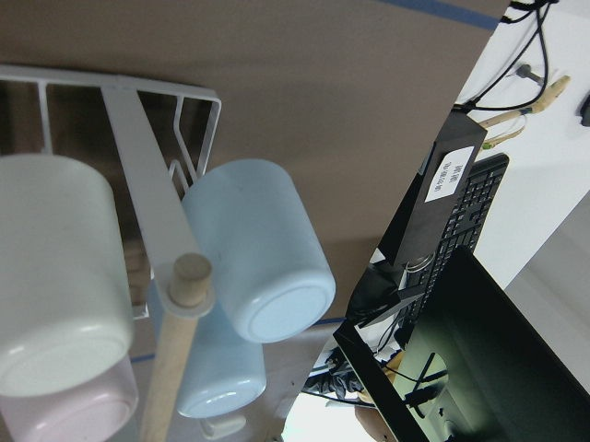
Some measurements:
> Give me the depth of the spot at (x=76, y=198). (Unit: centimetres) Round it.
19 cm.
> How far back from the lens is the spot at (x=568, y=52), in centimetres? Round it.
59 cm.
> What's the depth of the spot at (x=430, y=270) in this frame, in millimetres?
822 mm.
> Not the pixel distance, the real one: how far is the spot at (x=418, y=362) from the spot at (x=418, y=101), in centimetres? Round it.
47 cm.
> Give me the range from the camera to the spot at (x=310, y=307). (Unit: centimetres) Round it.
22 cm.
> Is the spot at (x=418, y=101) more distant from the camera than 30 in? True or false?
False.
